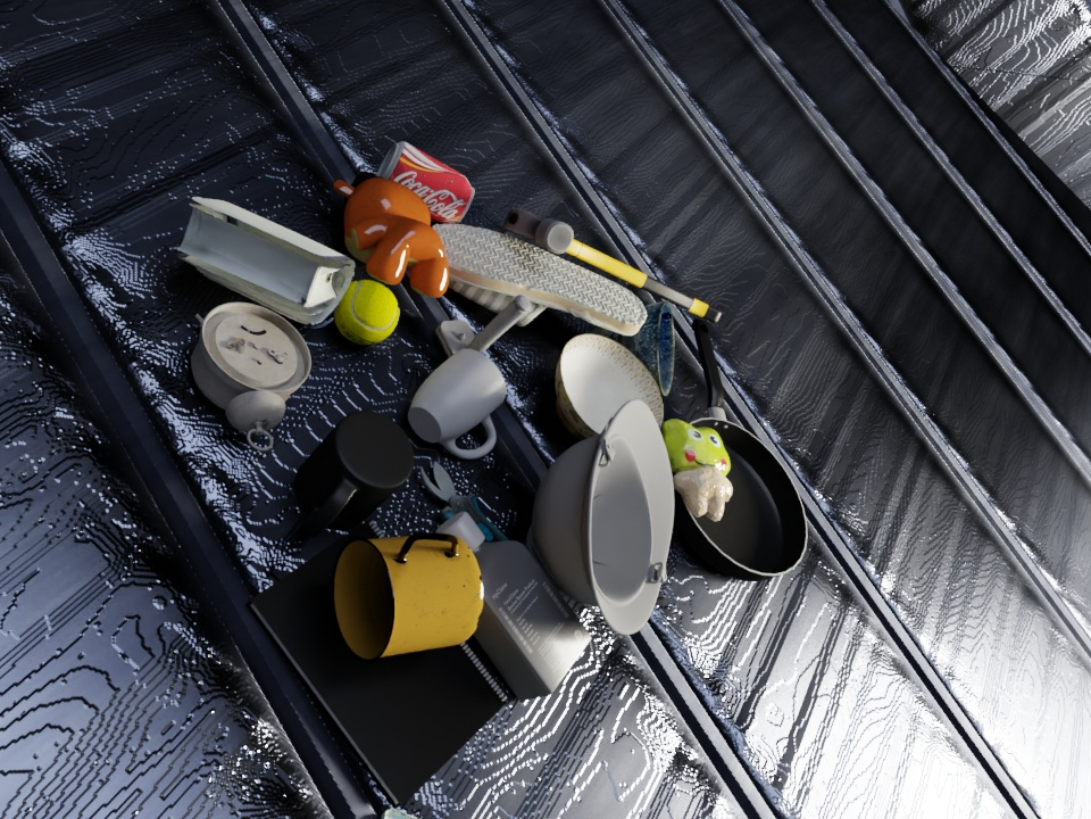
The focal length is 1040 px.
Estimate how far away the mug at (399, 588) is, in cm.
86.9
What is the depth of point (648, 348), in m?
1.23
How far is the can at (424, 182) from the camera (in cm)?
121.0
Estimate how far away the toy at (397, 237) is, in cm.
111.7
